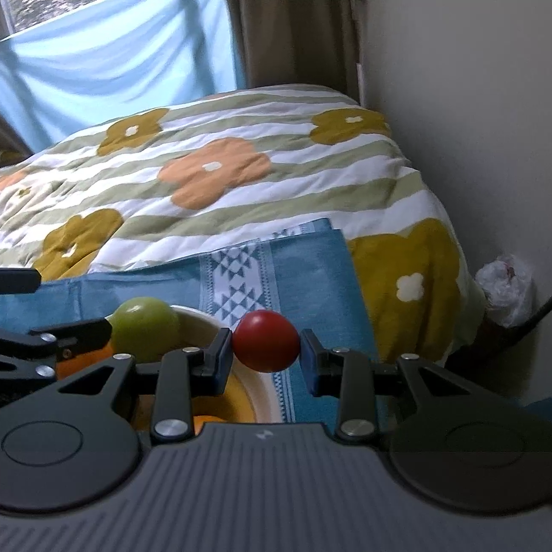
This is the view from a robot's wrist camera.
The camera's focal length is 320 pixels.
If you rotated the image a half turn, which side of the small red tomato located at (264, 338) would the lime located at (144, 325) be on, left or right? right
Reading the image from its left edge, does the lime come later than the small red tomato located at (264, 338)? no
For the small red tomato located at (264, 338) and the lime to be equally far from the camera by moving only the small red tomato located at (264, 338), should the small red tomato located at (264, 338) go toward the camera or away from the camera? away from the camera
